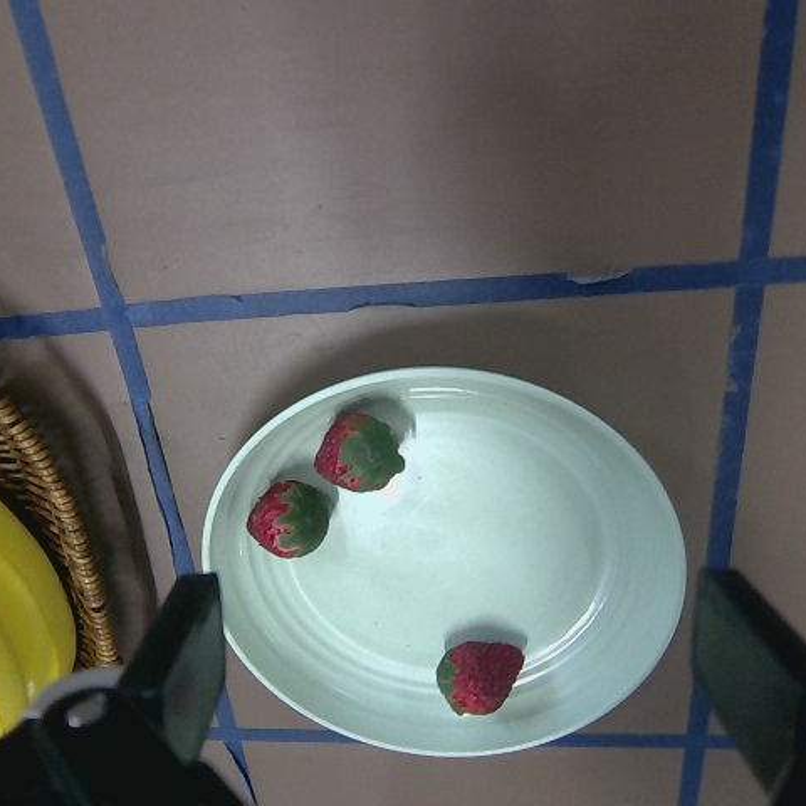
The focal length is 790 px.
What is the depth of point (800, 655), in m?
0.112
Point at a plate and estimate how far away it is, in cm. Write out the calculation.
Position in the image: (526, 529)
Edge pixels: (204, 561), (684, 561)
Span in the image = 684 − 204 = 480 px
Actual span ≈ 19.4 cm
Depth = focal length × actual span ÷ span in the image = 790 × 19.4 ÷ 480 = 31.9 cm
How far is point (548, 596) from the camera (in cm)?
34.1
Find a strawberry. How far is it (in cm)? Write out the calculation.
Position in the image: (477, 672)
Edge pixels: (437, 678), (514, 678)
Span in the image = 514 − 437 = 77 px
Actual span ≈ 3.5 cm
Depth = focal length × actual span ÷ span in the image = 790 × 3.5 ÷ 77 = 35.9 cm
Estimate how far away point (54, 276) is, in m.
0.302
